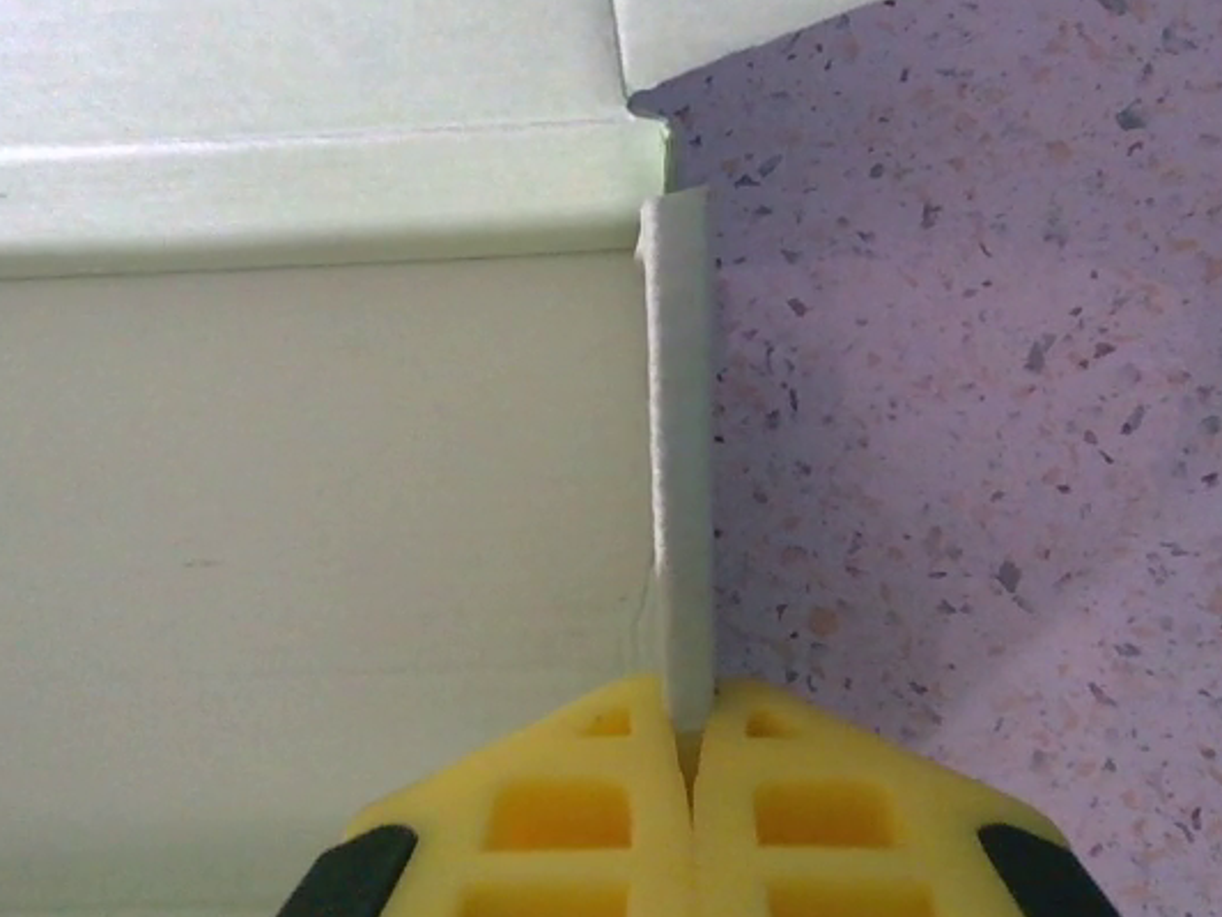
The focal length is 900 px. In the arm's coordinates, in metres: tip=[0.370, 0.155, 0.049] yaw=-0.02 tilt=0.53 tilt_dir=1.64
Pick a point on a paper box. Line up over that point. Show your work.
Paper box: pixel (327, 373)
Where the gripper would land: (707, 649)
Error right in the image ≈ -0.053 m
Error up in the image ≈ 0.040 m
Image right, in the arm's axes = (cos(yaw), sin(yaw)) = (cos(-0.02), sin(-0.02)) = (1.000, -0.020)
Image up, in the arm's axes = (-sin(yaw), cos(yaw)) = (0.020, 1.000)
Move = error right × image right + error up × image up = -0.053 × (1.000, -0.020) + 0.040 × (0.020, 1.000) = (-0.052, 0.041) m
Goal = tip + move = (0.370, 0.155) + (-0.052, 0.041) = (0.318, 0.196) m
Length of the move = √((-0.052)² + 0.041²) = 0.066 m
Lined up before the move (within 0.02 m)? 0.066 ≥ 0.02, so no
